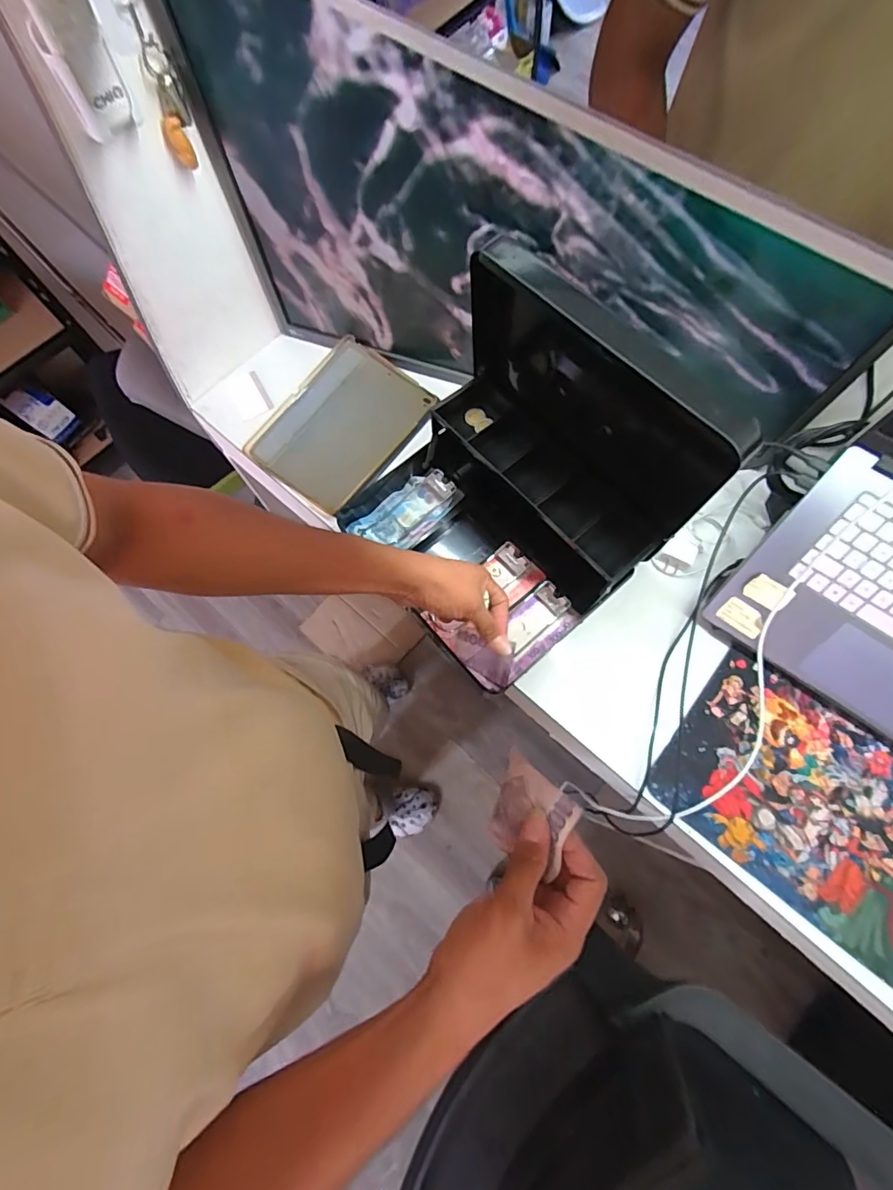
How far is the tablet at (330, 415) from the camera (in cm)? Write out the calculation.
Edge pixels: (396, 367), (287, 487)
Actual span ≈ 23.7 cm
Apparent span = √((396 - 287)² + (487 - 367)²) = 162 px
Focal length ≈ 480 px
Depth = focal length · actual span / apparent span = 480 · 23.7 / 162 = 70.2 cm
